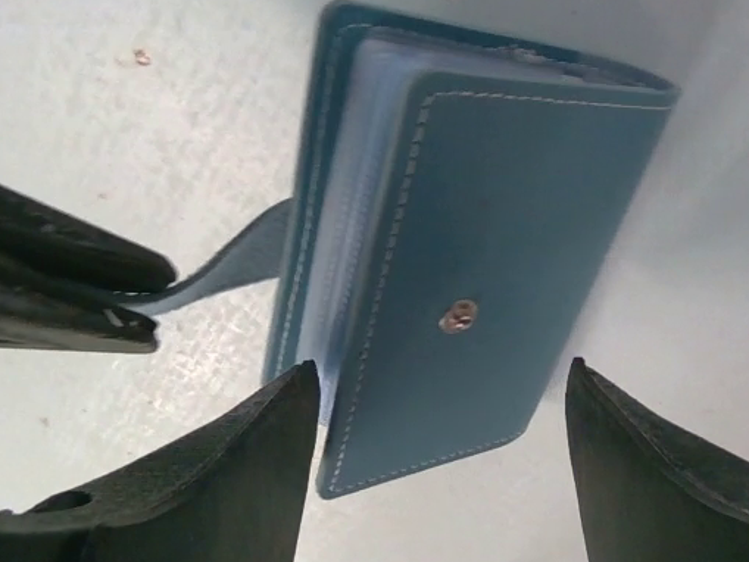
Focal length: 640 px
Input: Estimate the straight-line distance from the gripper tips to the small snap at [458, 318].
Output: 0.018 m.
